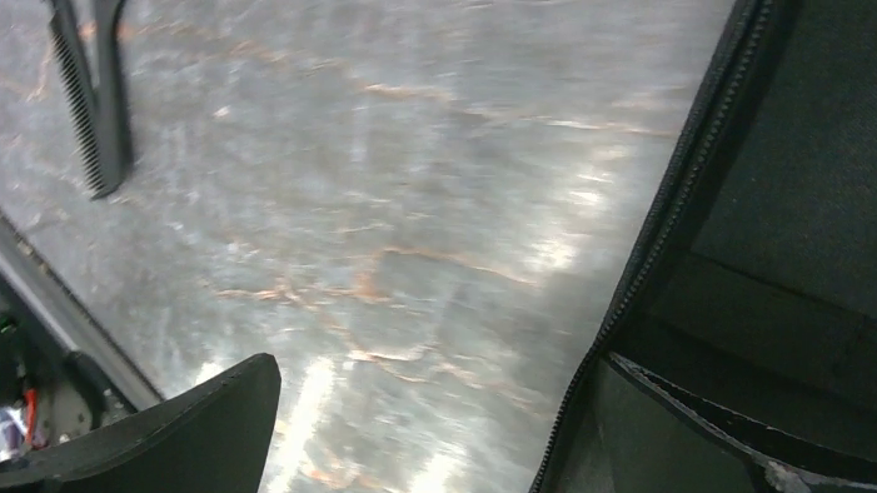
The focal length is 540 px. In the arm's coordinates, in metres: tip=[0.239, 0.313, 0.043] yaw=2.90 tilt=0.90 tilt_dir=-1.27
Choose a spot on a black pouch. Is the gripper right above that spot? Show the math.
Black pouch: pixel (756, 472)
Where the gripper would land: (492, 341)
Offset right in the image ≈ 0.079 m
Offset up in the image ≈ 0.005 m (as if seen from straight overhead; perspective puts the point's pixel below the landing spot)
Image right, in the arm's axes = (cos(yaw), sin(yaw)) = (cos(2.90), sin(2.90)) = (-0.971, 0.239)
Image up, in the arm's axes = (-sin(yaw), cos(yaw)) = (-0.239, -0.971)
Move = offset right * image right + offset up * image up = 0.079 * (-0.971, 0.239) + 0.005 * (-0.239, -0.971) = (-0.078, 0.014) m
Goal = tip + move = (0.239, 0.313) + (-0.078, 0.014) = (0.161, 0.327) m
Length of the move = sqrt((-0.078)^2 + 0.014^2) = 0.079 m
Lined up (within 0.02 m)? 0.079 >= 0.02, so no
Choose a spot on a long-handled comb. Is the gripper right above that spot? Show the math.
Long-handled comb: pixel (96, 96)
Where the gripper would land: (492, 341)
Offset right in the image ≈ -0.236 m
Offset up in the image ≈ 0.105 m
Image right, in the arm's axes = (cos(yaw), sin(yaw)) = (cos(2.90), sin(2.90)) = (-0.971, 0.239)
Image up, in the arm's axes = (-sin(yaw), cos(yaw)) = (-0.239, -0.971)
Move = offset right * image right + offset up * image up = -0.236 * (-0.971, 0.239) + 0.105 * (-0.239, -0.971) = (0.204, -0.158) m
Goal = tip + move = (0.239, 0.313) + (0.204, -0.158) = (0.443, 0.155) m
Length of the move = sqrt(0.204^2 + (-0.158)^2) = 0.258 m
Lined up (within 0.02 m)? 0.258 >= 0.02, so no
